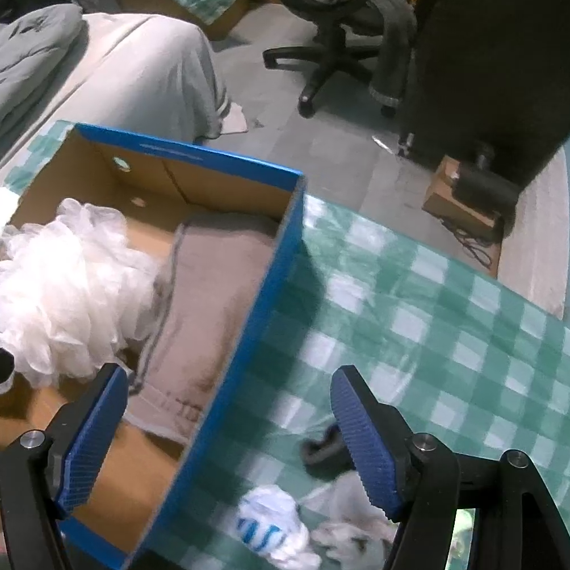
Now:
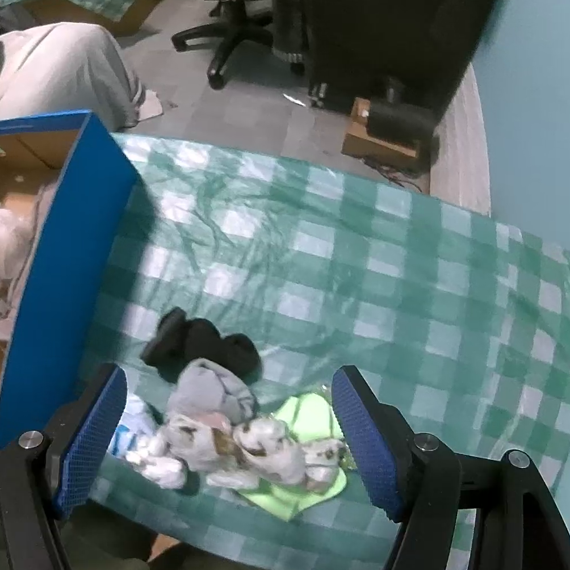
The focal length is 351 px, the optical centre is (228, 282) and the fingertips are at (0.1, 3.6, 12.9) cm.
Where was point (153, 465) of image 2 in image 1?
[294, 560]
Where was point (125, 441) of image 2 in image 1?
[275, 540]
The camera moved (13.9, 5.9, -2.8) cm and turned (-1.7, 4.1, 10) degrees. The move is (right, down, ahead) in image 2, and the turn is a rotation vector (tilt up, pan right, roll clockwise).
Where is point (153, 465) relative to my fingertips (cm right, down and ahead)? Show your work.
Match in image 1: (294, 560)
Lens distortion: too large to triangulate
Depth ~ 25.4 cm
Right of the camera ~ -6.1 cm
Down from the camera ~ 15.0 cm
From the fingertips = (right, down, depth) - fingertips = (-6.1, 15.0, 25.4) - (0.1, 3.6, 12.9) = (-6.2, 11.4, 12.5) cm
If I closed now, would that point be between the fingertips? no
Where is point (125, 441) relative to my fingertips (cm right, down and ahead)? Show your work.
Match in image 1: (275, 540)
Lens distortion: too large to triangulate
Depth ~ 25.6 cm
Right of the camera ~ -8.3 cm
Down from the camera ~ 13.0 cm
From the fingertips = (right, down, depth) - fingertips = (-8.3, 13.0, 25.6) - (0.1, 3.6, 12.9) = (-8.4, 9.4, 12.7) cm
If I closed now, would that point be between the fingertips? no
